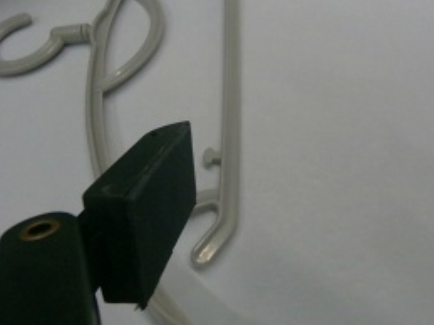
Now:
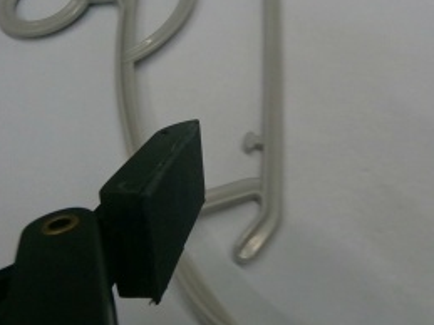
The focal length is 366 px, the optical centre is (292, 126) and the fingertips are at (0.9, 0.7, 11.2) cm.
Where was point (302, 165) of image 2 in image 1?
[257, 175]
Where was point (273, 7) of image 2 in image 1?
[233, 39]
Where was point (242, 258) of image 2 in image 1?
[198, 263]
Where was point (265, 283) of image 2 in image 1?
[223, 288]
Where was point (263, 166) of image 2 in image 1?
[221, 179]
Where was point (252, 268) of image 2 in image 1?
[209, 273]
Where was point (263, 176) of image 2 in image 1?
[220, 187]
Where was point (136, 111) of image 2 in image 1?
[104, 137]
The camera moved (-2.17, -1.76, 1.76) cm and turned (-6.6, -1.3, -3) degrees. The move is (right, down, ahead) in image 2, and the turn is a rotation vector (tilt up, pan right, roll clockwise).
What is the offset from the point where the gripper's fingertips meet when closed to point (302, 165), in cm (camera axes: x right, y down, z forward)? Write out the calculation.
In image 1: (257, 175)
Lens distortion: small
Without the rotation = (257, 175) rotated by (6.6, 1.3, 3) degrees = (264, 131)
Parallax in x = 264 − 302 = -38 px
Pixels from centre = 264 − 292 = -28 px
Depth = (focal length × move right − pixels from centre × move ahead) ÷ parallax = (366 × (-2.17) − (-28) × 1.76) ÷ (-38) = (-794.22 − (-49.28)) ÷ (-38) = -744.94 ÷ (-38) = 19.6 cm
Right of the camera = (x − centre x) × depth ÷ focal length = (302 − 292) × 19.6 ÷ 366 = 0.5 cm
Down from the camera = (y − centre y) × depth ÷ focal length = (165 − 126) × 19.6 ÷ 366 = 2.1 cm
Offset = (right, down, depth) − fingertips = (0.5, 2.1, 19.6) − (0.9, 0.7, 11.2) = (-0.4, 1.4, 8.4) cm
Between the fingers? no
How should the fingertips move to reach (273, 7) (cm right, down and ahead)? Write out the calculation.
In image 1: (233, 39)
Lens distortion: small
Without the rotation = (233, 39) rotated by (6.6, 1.3, 3) degrees = (245, -10)
Parallax in x = 245 − 273 = -28 px
Pixels from centre = 245 − 292 = -47 px
Depth = (focal length × move right − pixels from centre × move ahead) ÷ parallax = (366 × (-2.17) − (-47) × 1.76) ÷ (-28) = (-794.22 − (-82.72)) ÷ (-28) = -711.5 ÷ (-28) = 25.4 cm
Right of the camera = (x − centre x) × depth ÷ focal length = (273 − 292) × 25.4 ÷ 366 = -1.3 cm
Down from the camera = (y − centre y) × depth ÷ focal length = (7 − 126) × 25.4 ÷ 366 = -8.3 cm
Offset = (right, down, depth) − fingertips = (-1.3, -8.3, 25.4) − (0.9, 0.7, 11.2) = (-2.2, -9.0, 14.2) cm
Between the fingers? no
